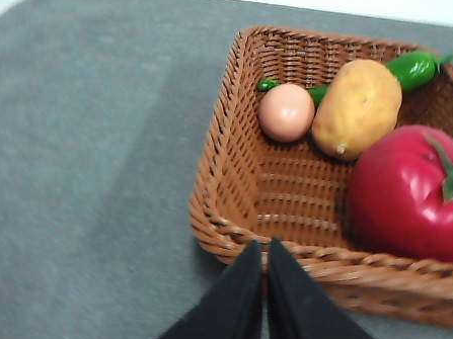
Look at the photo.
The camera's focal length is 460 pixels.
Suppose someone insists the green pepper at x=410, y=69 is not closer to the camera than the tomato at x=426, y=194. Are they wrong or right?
Right

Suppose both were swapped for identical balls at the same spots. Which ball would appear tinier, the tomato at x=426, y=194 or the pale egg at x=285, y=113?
The pale egg

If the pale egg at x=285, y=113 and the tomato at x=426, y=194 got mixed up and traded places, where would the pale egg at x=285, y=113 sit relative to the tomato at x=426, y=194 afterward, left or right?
Right

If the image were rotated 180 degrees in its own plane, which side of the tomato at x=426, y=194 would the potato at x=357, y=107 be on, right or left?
Right

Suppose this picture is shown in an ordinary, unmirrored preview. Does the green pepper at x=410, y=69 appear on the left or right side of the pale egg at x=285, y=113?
Right

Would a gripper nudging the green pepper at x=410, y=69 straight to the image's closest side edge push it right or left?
Right

